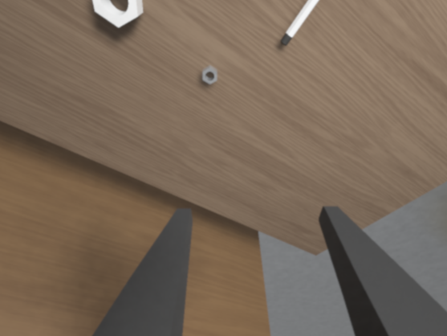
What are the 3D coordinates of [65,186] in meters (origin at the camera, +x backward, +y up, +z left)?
(-0.515, -0.038, 0.328)

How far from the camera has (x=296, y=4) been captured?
24.1 cm

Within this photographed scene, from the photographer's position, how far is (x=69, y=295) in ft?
1.32

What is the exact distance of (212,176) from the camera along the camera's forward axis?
389 millimetres

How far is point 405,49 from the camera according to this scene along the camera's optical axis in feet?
0.88

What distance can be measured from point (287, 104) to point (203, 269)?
432 millimetres

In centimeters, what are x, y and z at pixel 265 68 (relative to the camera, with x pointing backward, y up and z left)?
(-28.1, 11.2, -4.8)

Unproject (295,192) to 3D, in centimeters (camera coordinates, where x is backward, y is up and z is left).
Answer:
(-41.2, -4.1, -11.9)

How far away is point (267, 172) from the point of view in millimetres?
383

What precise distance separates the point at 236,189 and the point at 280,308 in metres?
2.45

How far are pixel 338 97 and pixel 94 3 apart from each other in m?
0.28

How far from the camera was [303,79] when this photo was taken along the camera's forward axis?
288 millimetres

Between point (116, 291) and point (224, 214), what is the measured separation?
23.8cm

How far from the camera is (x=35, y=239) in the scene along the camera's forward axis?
0.42 metres

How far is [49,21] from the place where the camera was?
251mm

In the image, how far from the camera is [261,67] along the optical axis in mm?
279
